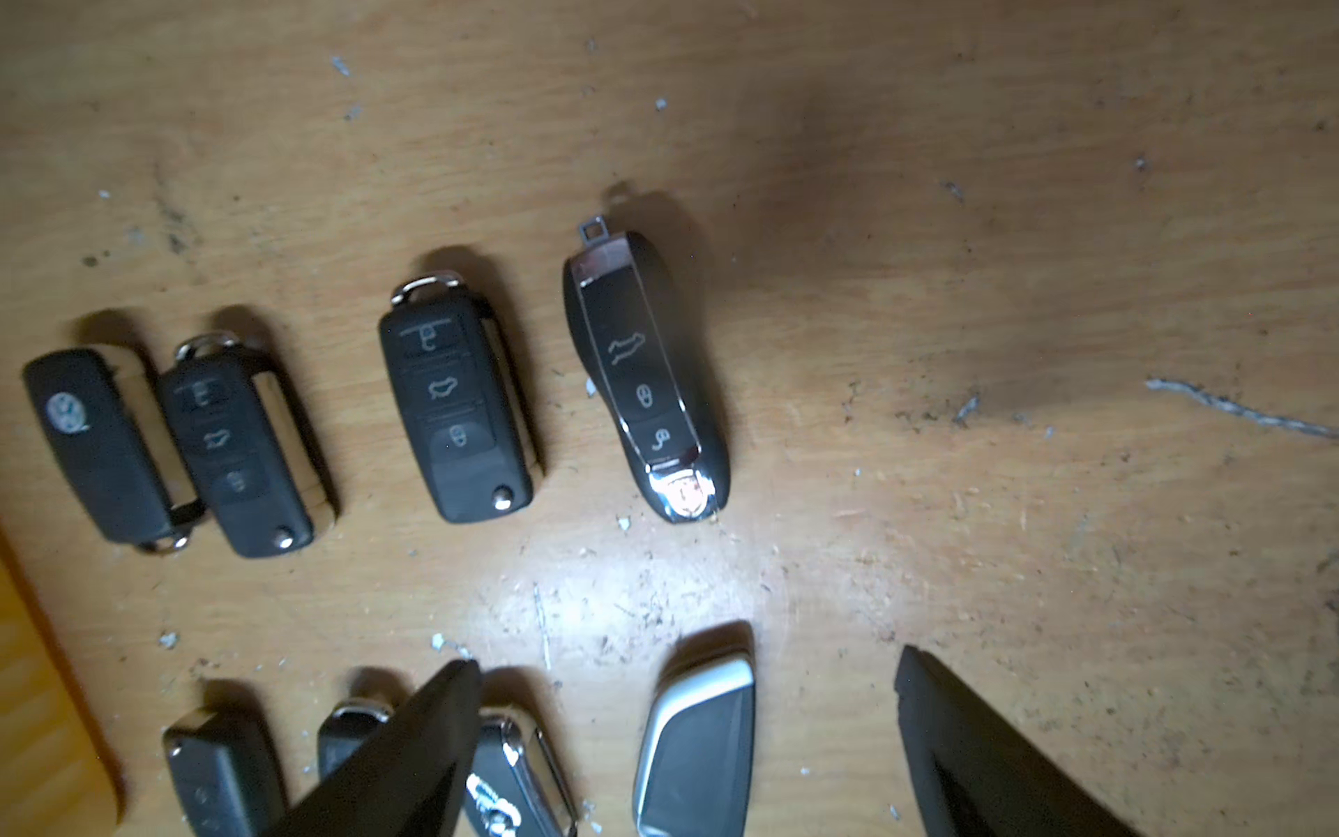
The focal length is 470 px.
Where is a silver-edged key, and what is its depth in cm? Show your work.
Position in the image: (694, 745)
Opposite edges: (643, 740), (753, 747)
Size in pixels = sqrt((753 - 643)**2 + (747 - 740)**2) = 110 px
Real size ~ 3.6 cm
Distance from the camera = focal length * real size / size in pixels = 470 * 3.6 / 110 = 15.4 cm
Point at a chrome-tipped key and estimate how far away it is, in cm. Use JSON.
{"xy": [644, 377], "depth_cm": 12.2}
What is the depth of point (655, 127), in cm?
12.6
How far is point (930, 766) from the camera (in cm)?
8.6
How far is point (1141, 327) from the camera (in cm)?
12.4
